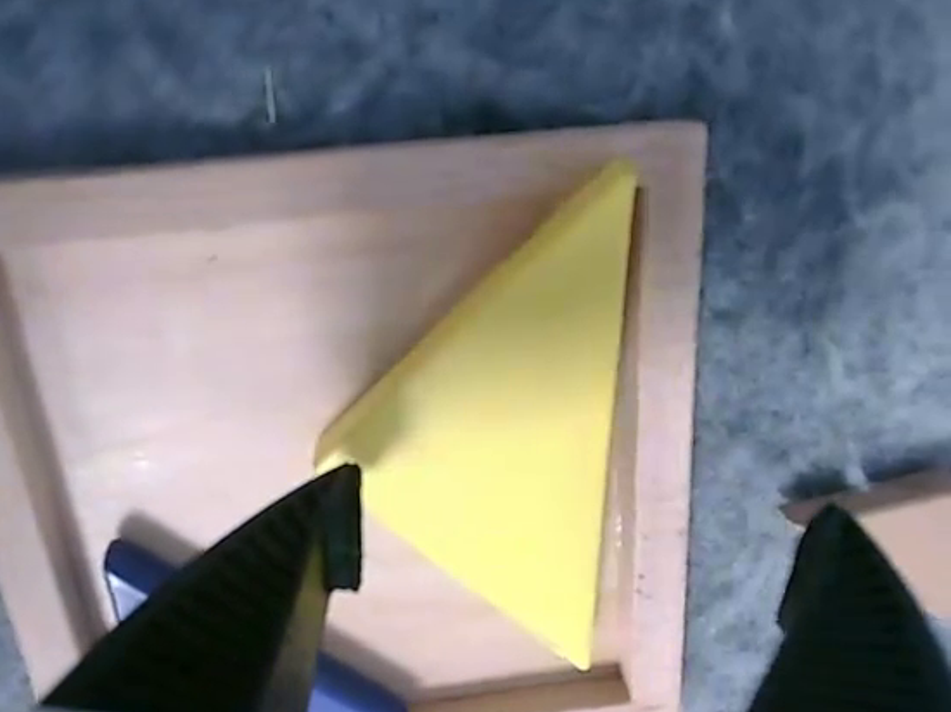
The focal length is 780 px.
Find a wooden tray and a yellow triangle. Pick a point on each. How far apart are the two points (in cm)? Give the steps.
Wooden tray: at (146, 339), depth ≈ 12.7 cm
Yellow triangle: at (479, 439), depth ≈ 13.0 cm
Gap in the image plane ≈ 5.7 cm
Depth gap = 13.0 - 12.7 = 0.3 cm
Straight-line distance = √(gap in the image plane² + depth gap²) = √(5.7² + 0.3²) = 5.7 cm
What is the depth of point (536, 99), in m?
0.12
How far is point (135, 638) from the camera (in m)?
0.09
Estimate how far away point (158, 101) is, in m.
0.12
